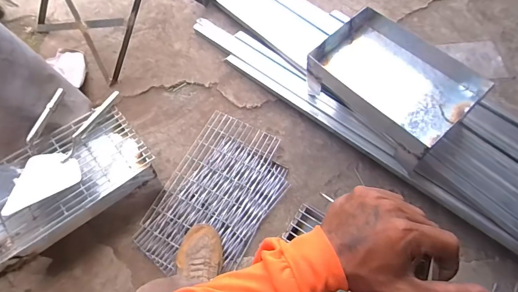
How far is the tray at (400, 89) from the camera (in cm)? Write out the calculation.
Edges: (342, 25), (451, 129)
Physical span ~ 39.3 cm
Apparent span = sqrt((451 - 342)**2 + (129 - 25)**2) = 151 px
Focal length ~ 330 px
Depth = focal length * physical span / apparent span = 330 * 39.3 / 151 = 85.9 cm
